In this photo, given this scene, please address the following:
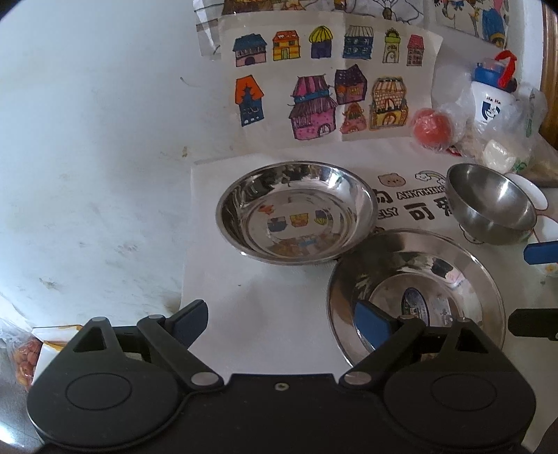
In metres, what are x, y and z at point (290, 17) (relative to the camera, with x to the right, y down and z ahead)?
(0.012, -0.314, 0.267)

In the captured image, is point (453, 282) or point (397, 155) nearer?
point (453, 282)

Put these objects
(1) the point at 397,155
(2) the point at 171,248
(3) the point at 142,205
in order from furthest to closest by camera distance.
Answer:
(2) the point at 171,248 → (3) the point at 142,205 → (1) the point at 397,155

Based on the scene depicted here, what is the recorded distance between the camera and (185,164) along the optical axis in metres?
0.401

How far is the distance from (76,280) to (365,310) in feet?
2.316

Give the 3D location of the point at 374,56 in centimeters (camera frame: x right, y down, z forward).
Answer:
(14.9, -29.7, 32.3)

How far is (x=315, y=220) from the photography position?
27.5cm

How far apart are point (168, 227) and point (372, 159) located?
1.289 feet

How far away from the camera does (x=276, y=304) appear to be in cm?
21.3

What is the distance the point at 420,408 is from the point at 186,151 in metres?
0.431

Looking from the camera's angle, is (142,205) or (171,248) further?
(171,248)

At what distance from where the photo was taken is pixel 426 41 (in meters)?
0.298

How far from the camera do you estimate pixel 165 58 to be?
0.275 m

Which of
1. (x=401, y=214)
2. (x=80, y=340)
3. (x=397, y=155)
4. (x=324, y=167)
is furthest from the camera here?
(x=397, y=155)

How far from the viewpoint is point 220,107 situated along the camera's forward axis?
1.145 ft

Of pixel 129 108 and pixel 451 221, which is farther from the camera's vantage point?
pixel 129 108

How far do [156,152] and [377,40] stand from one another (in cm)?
40.3

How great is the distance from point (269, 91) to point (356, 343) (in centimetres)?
35.3

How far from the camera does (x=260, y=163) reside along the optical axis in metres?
0.383

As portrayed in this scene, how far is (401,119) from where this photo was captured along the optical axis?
0.402 m

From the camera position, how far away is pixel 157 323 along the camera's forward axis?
0.295 ft

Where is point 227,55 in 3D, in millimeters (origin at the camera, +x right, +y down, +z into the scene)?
(-76, -261, 294)

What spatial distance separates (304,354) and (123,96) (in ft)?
1.352
